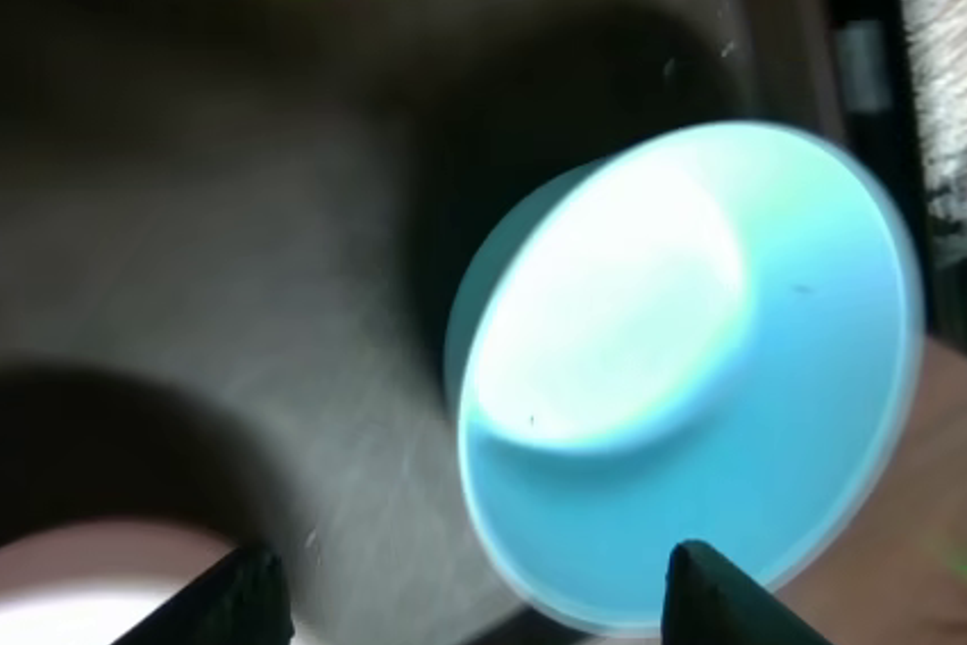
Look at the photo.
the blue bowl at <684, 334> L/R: Right
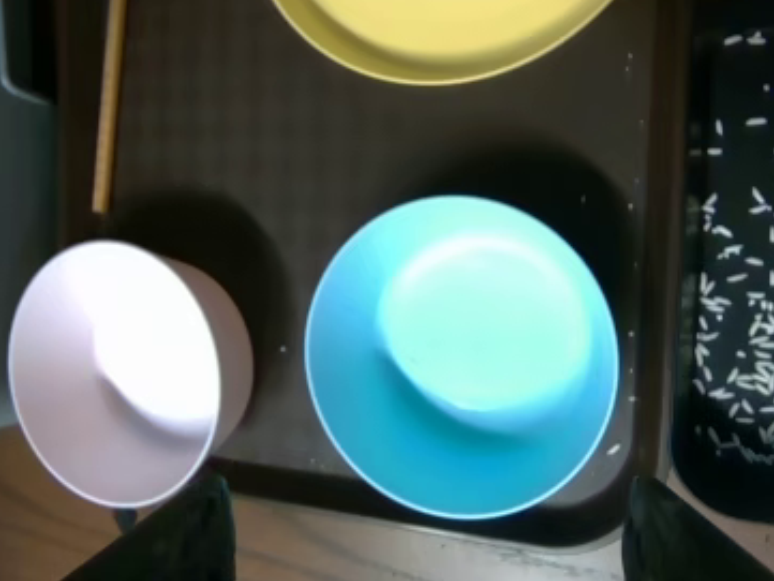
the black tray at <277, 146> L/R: Left
